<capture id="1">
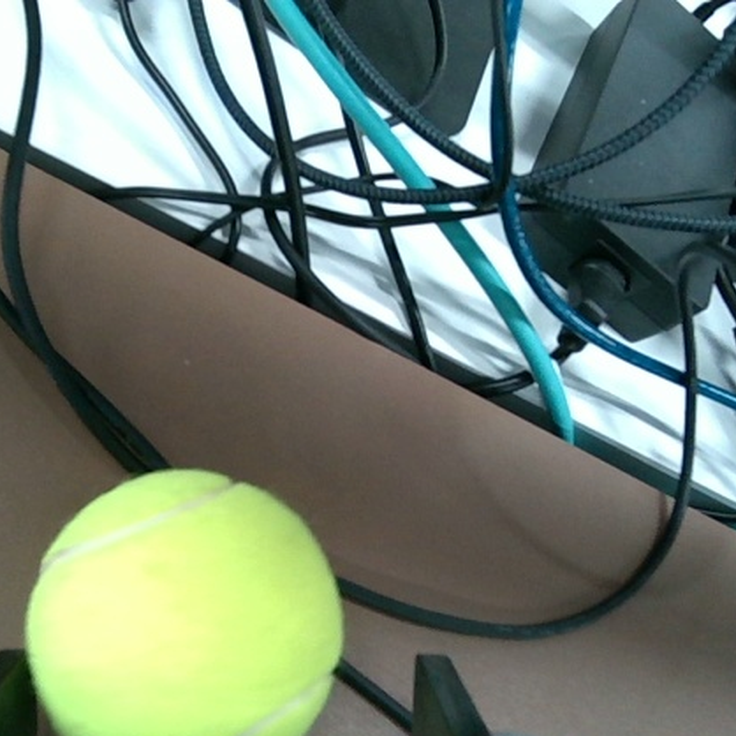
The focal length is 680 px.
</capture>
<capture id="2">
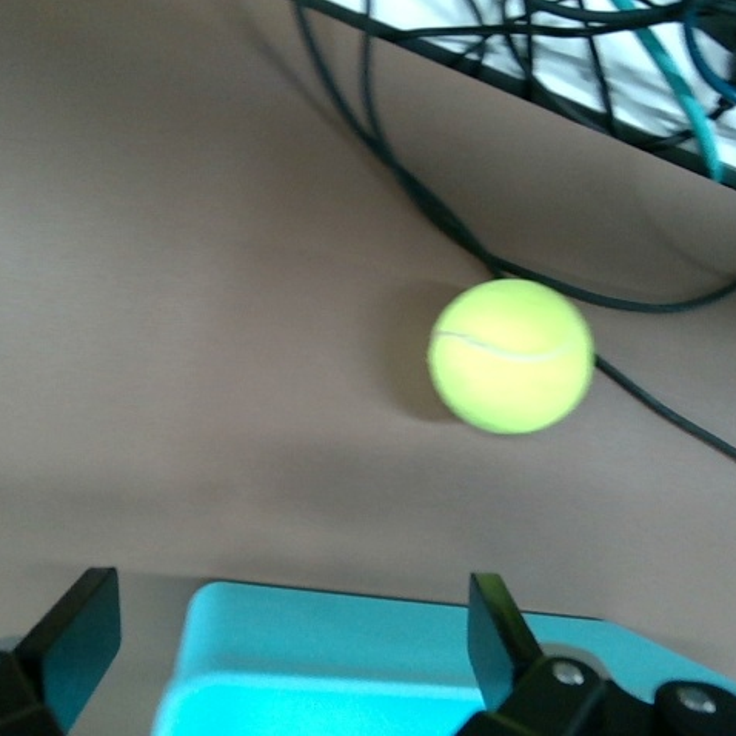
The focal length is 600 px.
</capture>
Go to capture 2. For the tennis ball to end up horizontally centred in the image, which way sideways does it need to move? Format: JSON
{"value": "left"}
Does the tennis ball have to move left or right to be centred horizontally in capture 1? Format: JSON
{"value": "right"}
